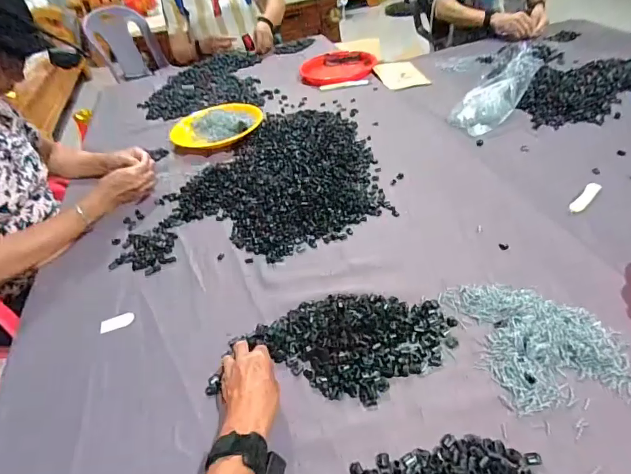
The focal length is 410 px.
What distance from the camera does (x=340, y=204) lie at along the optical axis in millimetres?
791

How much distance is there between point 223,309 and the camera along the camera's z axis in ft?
2.166

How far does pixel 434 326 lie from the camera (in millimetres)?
566

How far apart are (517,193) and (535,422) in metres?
0.486

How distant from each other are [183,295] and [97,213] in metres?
0.300

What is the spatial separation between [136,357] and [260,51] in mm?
1340

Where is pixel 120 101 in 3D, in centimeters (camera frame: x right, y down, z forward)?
(-64.6, -45.0, 140.0)

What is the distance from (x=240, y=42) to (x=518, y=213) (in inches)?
56.25

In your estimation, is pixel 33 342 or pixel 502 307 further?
pixel 33 342

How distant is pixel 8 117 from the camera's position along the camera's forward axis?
2.957 ft

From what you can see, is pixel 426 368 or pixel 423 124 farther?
pixel 423 124

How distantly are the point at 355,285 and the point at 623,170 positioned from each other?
60.3cm

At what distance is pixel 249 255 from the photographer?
29.27 inches

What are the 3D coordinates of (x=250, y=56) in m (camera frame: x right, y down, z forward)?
(-0.250, -0.700, 1.616)

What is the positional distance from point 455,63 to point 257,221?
3.314 feet

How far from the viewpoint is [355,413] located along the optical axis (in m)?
0.498

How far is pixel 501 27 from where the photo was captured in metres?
1.454

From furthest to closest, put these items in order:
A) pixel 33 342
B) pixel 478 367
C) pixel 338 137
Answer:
pixel 338 137
pixel 33 342
pixel 478 367

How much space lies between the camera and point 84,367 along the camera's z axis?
60.6cm

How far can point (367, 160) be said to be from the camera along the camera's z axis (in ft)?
3.059

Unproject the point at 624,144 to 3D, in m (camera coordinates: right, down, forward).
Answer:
(0.681, -0.203, 0.872)

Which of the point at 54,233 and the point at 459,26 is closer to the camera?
the point at 54,233

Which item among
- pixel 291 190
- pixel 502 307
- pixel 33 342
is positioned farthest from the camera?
pixel 291 190
